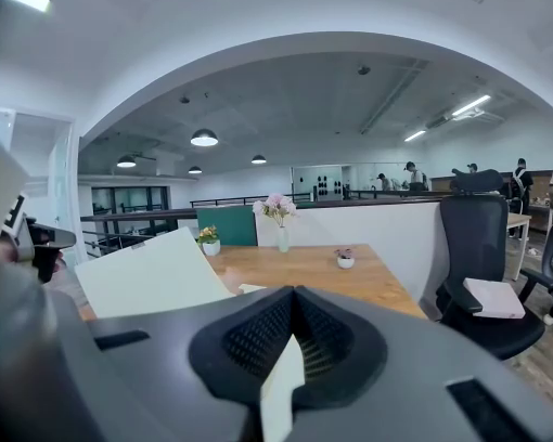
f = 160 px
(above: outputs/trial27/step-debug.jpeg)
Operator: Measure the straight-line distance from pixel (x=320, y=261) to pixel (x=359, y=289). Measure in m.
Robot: 0.235m.
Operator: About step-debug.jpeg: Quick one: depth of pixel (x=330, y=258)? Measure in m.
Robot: 0.685m.
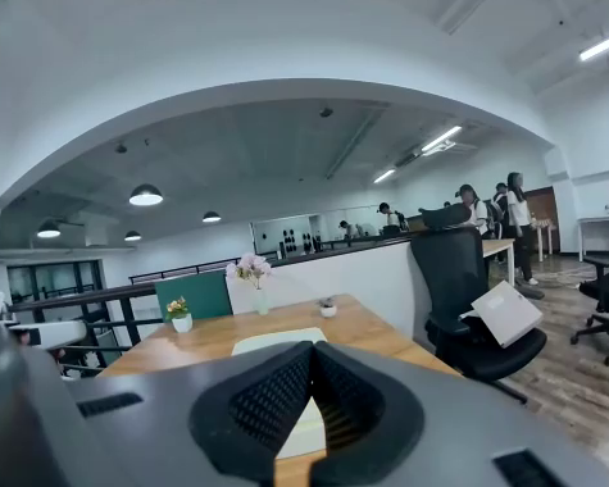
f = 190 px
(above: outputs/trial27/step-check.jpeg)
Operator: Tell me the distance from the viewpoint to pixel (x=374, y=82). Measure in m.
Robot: 1.133m.
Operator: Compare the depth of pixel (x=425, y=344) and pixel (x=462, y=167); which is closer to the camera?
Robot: Pixel (x=425, y=344).
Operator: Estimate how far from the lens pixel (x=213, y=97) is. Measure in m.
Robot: 1.084m.
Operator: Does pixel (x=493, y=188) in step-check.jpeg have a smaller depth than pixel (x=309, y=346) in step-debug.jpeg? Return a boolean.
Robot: False
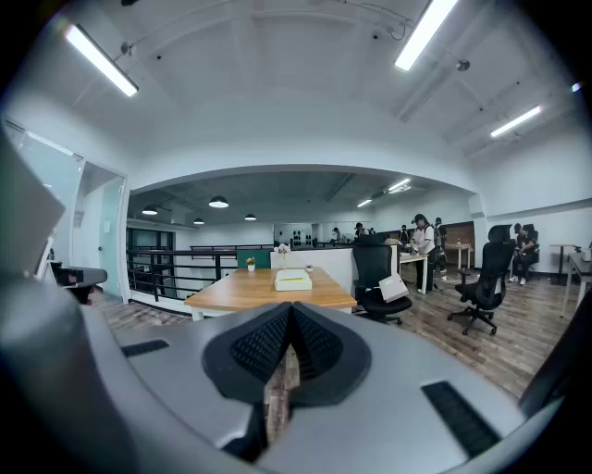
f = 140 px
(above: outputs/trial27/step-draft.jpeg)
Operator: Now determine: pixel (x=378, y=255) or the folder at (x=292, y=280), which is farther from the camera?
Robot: Pixel (x=378, y=255).
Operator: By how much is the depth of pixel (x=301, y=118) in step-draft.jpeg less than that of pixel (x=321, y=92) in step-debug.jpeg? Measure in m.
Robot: 1.211m.
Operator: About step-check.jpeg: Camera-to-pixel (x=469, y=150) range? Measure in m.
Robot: 3.631m.
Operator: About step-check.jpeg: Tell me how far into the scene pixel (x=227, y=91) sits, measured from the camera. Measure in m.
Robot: 1.063m.
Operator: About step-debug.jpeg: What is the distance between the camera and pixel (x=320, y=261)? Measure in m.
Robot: 0.666m.
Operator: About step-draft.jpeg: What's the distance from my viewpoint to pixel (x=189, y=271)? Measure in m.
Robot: 5.737m.
